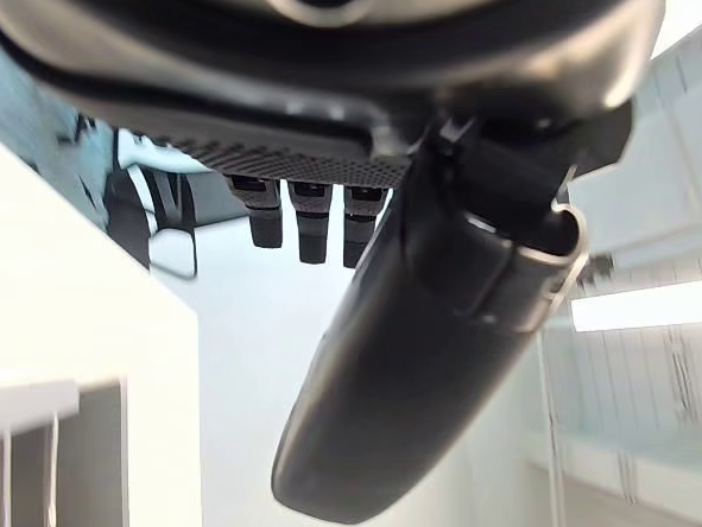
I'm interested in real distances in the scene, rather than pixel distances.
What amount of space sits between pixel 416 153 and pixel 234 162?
3.8 cm

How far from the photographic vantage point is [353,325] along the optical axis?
0.07m

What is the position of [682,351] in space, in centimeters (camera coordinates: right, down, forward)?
(187.1, 50.0, 191.0)

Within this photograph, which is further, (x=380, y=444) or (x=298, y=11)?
(x=380, y=444)

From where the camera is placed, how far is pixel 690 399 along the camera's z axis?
72.92 inches

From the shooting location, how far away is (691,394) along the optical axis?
1.85 meters

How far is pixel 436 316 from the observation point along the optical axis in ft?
0.20

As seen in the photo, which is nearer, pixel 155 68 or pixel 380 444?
pixel 155 68

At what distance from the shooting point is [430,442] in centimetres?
7.4

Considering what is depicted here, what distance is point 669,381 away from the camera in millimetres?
1971

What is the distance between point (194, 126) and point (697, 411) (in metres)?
2.72

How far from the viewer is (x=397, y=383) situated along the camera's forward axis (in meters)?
0.07

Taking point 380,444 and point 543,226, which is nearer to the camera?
point 543,226

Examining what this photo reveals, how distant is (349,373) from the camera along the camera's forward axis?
0.235ft

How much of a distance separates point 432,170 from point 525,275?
0.02 meters

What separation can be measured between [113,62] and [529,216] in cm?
6.2

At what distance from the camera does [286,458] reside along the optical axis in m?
0.10

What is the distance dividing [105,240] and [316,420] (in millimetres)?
513

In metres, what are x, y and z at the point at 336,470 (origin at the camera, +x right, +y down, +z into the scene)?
(-0.003, 0.050, 0.087)

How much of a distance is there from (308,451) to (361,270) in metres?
0.05

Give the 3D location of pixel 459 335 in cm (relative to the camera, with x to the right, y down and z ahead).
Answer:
(1.9, 1.2, 6.1)
